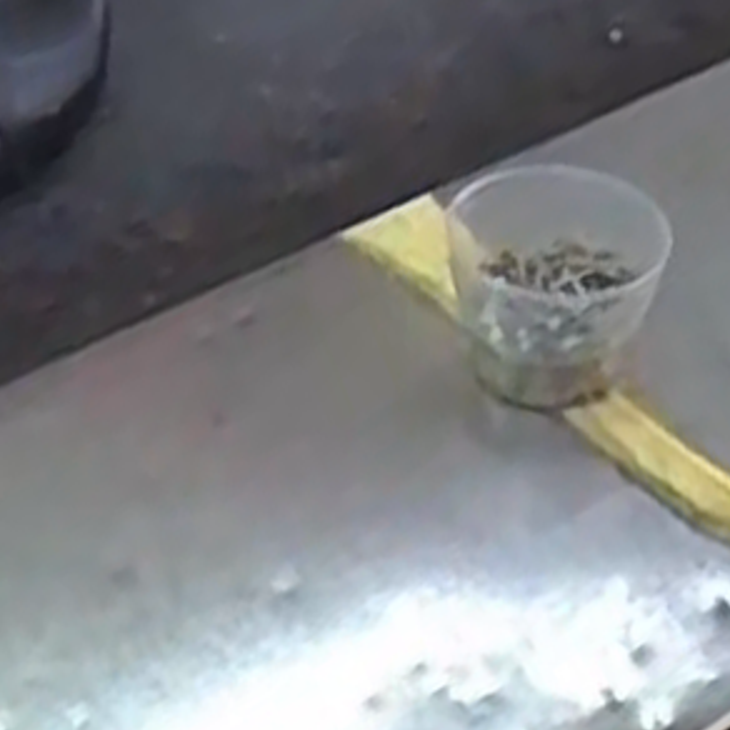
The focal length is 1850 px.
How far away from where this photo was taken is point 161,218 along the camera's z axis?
68.5cm

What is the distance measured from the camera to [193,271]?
2.191 ft

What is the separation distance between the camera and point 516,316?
0.538 metres

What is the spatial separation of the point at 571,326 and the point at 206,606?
5.26 inches

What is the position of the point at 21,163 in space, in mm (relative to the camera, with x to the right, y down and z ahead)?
(-129, -75, 690)

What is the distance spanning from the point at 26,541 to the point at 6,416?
5.3cm

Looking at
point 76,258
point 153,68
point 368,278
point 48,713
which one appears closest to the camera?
point 48,713

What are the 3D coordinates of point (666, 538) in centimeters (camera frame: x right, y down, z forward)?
(8.2, 4.7, 50.6)

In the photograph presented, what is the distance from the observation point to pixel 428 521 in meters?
0.516

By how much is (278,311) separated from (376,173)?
0.409ft

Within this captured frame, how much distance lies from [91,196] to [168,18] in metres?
0.131

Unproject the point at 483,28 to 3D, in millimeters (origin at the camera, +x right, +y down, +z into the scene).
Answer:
(52, -147, 802)

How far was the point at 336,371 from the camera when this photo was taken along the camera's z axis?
1.857ft

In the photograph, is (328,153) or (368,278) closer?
(368,278)

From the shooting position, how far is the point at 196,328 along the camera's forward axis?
0.587 meters

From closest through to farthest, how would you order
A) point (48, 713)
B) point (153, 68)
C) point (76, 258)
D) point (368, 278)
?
point (48, 713) → point (368, 278) → point (76, 258) → point (153, 68)

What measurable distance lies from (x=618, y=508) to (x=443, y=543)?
0.164 ft

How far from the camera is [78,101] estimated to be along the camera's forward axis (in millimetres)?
720

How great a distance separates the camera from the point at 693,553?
0.503m

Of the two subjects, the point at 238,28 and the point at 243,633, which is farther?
the point at 238,28

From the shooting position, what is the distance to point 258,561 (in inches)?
19.79

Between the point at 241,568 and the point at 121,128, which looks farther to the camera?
the point at 121,128

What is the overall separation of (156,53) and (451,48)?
12.5 cm
